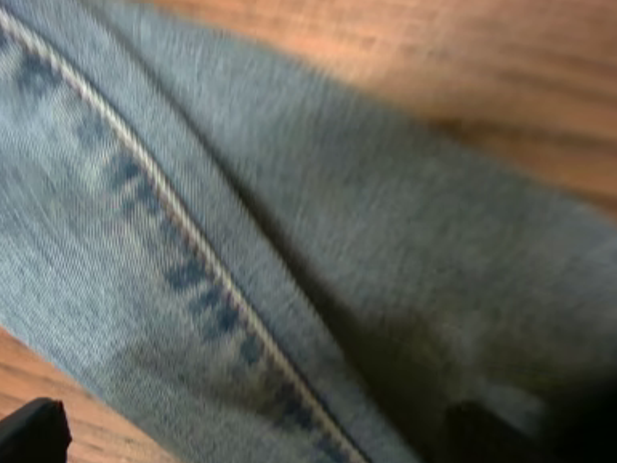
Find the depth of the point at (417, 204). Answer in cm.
11.1 cm
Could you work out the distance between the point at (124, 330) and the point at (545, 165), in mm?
98 mm
